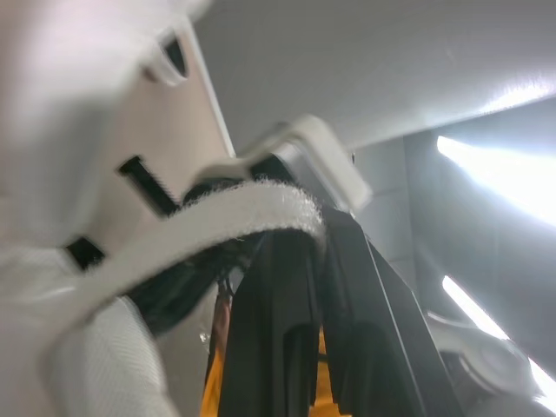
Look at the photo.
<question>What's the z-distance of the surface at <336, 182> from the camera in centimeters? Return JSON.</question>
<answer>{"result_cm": 13.9}</answer>
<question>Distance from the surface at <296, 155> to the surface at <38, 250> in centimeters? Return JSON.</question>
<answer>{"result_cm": 11.2}</answer>
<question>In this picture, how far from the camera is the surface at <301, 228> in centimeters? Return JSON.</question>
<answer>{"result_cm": 6.8}</answer>
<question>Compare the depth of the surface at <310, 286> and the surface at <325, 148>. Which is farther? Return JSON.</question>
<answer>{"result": "surface at <325, 148>"}</answer>
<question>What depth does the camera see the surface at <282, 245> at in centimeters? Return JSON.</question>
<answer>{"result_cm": 6.6}</answer>
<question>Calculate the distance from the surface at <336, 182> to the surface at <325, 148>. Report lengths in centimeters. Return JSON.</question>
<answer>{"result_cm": 1.4}</answer>
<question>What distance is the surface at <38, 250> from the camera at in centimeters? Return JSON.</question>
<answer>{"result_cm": 13.9}</answer>
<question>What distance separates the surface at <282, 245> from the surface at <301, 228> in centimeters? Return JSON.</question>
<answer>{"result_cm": 0.5}</answer>
